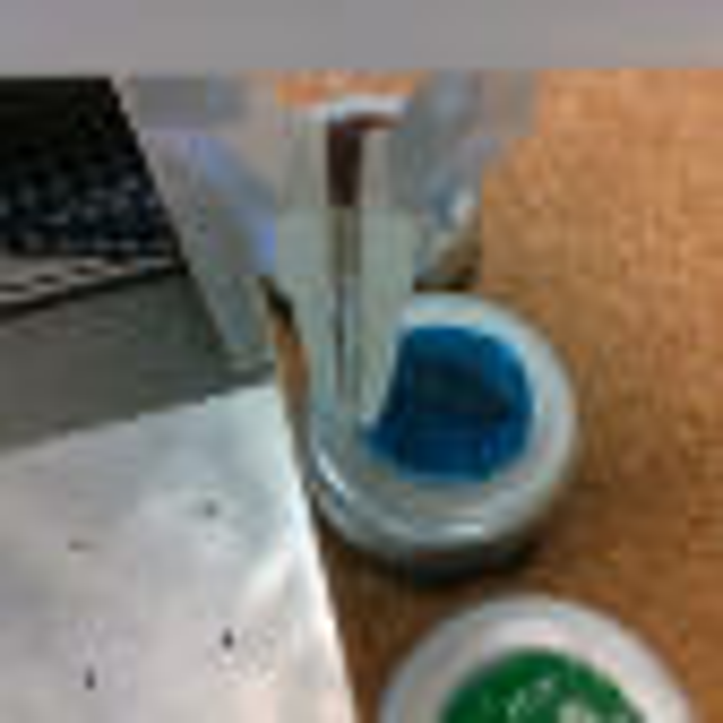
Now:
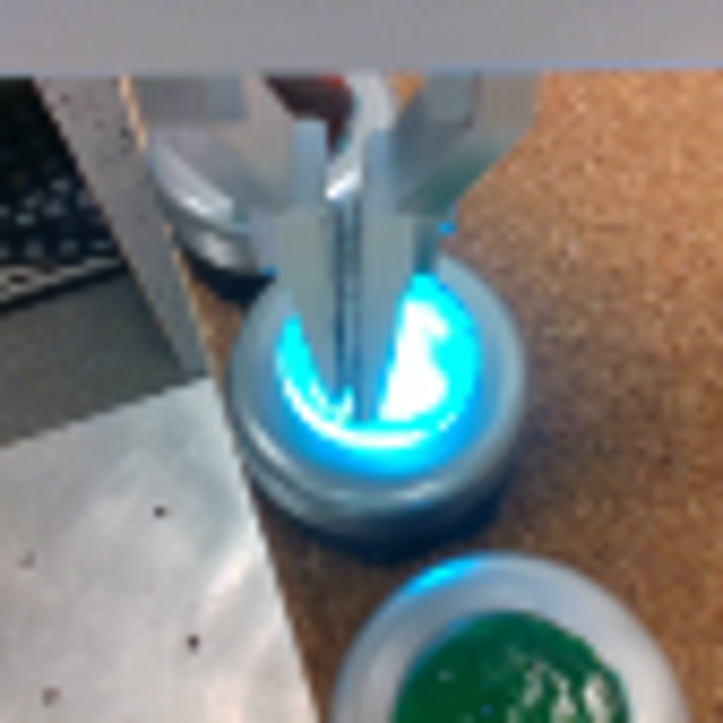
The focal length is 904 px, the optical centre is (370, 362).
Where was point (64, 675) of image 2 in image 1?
[106, 661]
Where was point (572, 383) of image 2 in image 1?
[619, 436]
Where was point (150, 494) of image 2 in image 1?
[199, 494]
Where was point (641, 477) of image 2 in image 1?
[678, 531]
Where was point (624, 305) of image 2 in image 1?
[673, 365]
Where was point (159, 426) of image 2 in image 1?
[211, 428]
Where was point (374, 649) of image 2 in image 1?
[420, 674]
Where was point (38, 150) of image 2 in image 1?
[110, 147]
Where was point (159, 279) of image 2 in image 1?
[217, 281]
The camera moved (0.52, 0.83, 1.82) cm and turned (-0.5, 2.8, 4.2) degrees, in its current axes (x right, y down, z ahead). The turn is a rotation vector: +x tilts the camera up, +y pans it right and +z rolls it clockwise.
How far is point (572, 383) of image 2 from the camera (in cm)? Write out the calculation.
In image 1: (619, 436)
Lens distortion: small
Corrected for the turn = (619, 436) rotated by (0.5, -2.8, -4.2) degrees = (576, 411)
Parallax in y = 411 - 383 = 28 px
Pixels from centre = 411 - 362 = 49 px
Depth = (focal length × move down - pixels from centre × move ahead) / parallax = (904 × 0.83 - 49 × 1.82) / 28 = (750.32 - 89.18) / 28 = 661.14 / 28 = 23.6 cm
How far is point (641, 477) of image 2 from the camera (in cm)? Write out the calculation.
In image 1: (678, 531)
Lens distortion: small
Corrected for the turn = (678, 531) rotated by (0.5, -2.8, -4.2) degrees = (640, 499)
Parallax in y = 499 - 477 = 22 px
Pixels from centre = 499 - 362 = 137 px
Depth = (focal length × move down - pixels from centre × move ahead) / parallax = (904 × 0.83 - 137 × 1.82) / 22 = (750.32 - 249.34) / 22 = 500.98 / 22 = 22.8 cm
